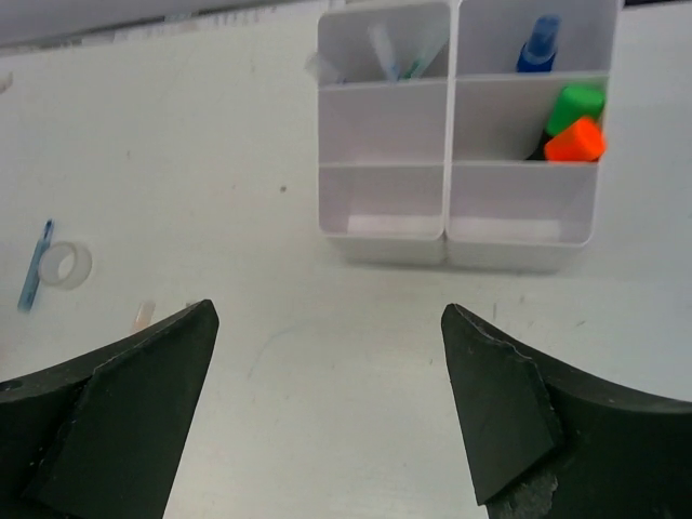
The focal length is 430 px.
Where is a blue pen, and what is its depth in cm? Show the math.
Location: (29, 289)
Edges: (23, 310), (50, 220)
Size in pixels = √((50 − 23)² + (310 − 220)²) = 94 px
Actual size ≈ 10.5 cm
Depth = focal length × actual size / size in pixels = 430 × 10.5 / 94 = 48.0 cm
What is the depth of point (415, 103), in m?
0.30
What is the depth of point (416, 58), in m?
0.31
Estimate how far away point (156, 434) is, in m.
0.10
